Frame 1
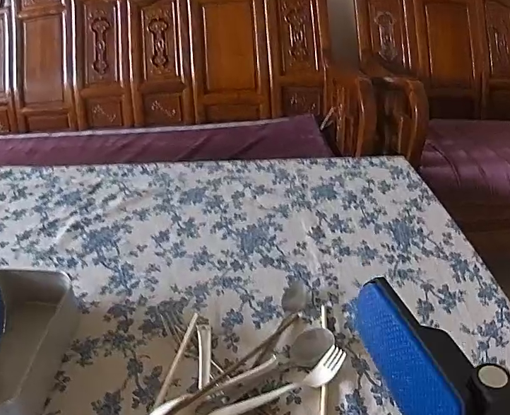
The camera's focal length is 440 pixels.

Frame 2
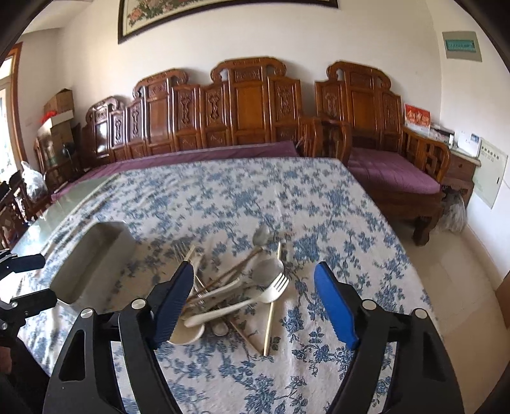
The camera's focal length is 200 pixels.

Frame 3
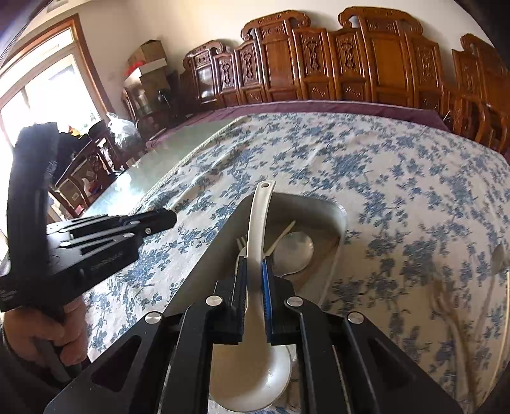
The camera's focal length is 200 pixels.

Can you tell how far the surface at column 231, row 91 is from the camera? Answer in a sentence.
Relative to the camera, the surface at column 231, row 91 sits at a depth of 1.322 meters.
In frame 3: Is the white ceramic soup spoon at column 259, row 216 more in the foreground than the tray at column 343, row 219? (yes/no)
Yes
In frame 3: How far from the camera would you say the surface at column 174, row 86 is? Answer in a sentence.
The surface at column 174, row 86 lies at roughly 1.551 meters from the camera.
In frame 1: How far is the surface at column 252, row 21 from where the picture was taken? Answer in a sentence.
The surface at column 252, row 21 sits 1.395 meters from the camera.
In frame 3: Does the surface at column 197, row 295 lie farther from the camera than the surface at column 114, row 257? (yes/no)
Yes
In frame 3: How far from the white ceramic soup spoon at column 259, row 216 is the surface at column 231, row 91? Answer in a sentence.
As the crow flies, the surface at column 231, row 91 to the white ceramic soup spoon at column 259, row 216 is 1.551 meters.
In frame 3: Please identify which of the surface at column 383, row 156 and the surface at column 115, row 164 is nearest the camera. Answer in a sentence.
Of the surface at column 383, row 156 and the surface at column 115, row 164, the lower depth value goes to the surface at column 383, row 156.
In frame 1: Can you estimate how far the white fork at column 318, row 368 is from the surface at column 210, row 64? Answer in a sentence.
The segment joining the surface at column 210, row 64 and the white fork at column 318, row 368 has a length of 1.228 meters.
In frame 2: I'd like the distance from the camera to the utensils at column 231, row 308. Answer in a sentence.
The z-distance from the camera to the utensils at column 231, row 308 is 0.230 meters.
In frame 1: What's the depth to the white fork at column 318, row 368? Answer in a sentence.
Looking through the camera, the white fork at column 318, row 368 is about 0.417 meters away.
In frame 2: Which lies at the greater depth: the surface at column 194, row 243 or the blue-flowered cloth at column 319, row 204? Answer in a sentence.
Of the surface at column 194, row 243 and the blue-flowered cloth at column 319, row 204, the more distant from the viewpoint is the blue-flowered cloth at column 319, row 204.
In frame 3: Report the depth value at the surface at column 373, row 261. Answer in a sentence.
Judging by eye, the surface at column 373, row 261 is 0.186 meters from the camera.
